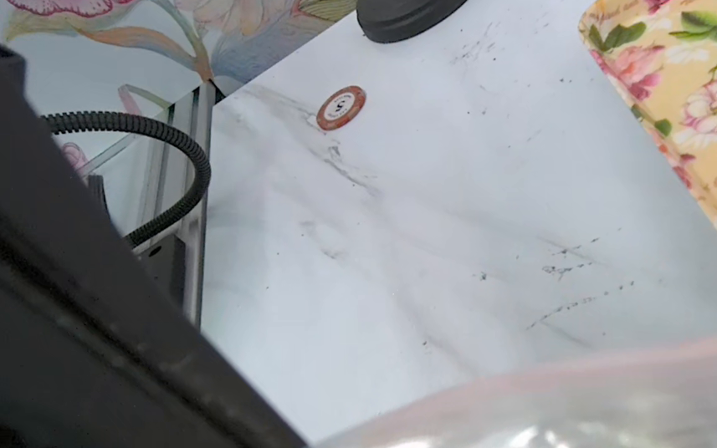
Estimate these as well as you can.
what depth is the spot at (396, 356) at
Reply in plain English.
The spot at (396, 356) sits about 26.3cm away.
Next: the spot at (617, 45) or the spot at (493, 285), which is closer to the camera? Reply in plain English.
The spot at (493, 285) is in front.
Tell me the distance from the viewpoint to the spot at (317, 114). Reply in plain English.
The camera is 45.1cm from the spot at (317, 114).
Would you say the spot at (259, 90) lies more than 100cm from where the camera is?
No.
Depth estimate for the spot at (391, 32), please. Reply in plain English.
I'd say 44.8cm.
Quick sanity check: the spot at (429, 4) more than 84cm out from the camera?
No.
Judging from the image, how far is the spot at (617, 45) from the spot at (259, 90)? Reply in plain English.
It's about 32.4cm.
